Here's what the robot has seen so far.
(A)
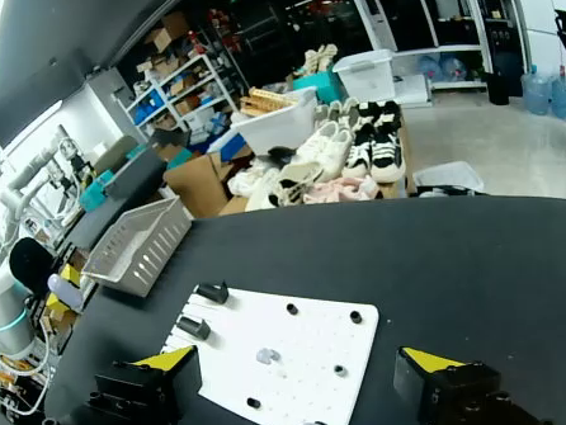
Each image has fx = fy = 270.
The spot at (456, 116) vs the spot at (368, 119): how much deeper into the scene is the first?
Approximately 35.1 inches

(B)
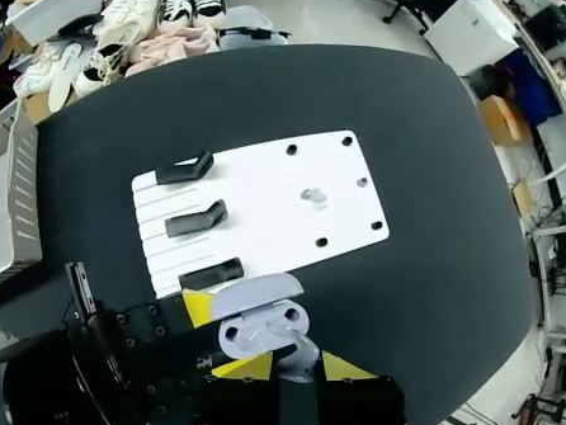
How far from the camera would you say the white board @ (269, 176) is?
Approximately 12.6 inches

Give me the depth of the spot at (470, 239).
Approximately 14.9 inches

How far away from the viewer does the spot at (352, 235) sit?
Approximately 12.8 inches

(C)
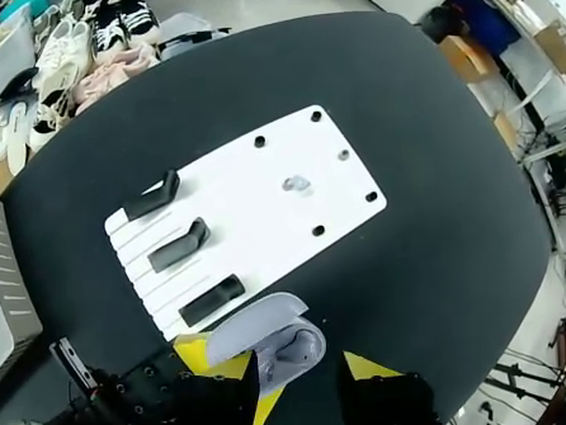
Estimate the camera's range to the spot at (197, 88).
Approximately 12.6 inches

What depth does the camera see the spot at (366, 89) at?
Approximately 14.3 inches

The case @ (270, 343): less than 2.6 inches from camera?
No

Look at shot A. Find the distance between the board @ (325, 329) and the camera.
Approximately 10.6 inches

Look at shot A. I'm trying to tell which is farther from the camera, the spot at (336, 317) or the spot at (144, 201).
The spot at (144, 201)

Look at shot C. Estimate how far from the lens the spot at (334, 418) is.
Approximately 9.8 inches

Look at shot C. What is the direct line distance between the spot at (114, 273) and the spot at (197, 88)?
Approximately 9.9 inches

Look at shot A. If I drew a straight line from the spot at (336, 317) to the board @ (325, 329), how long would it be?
Approximately 0.7 inches

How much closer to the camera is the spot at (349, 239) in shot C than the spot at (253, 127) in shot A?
38.6 inches

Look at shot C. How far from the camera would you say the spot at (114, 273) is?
Approximately 9.9 inches

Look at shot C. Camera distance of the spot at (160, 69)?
Approximately 12.7 inches

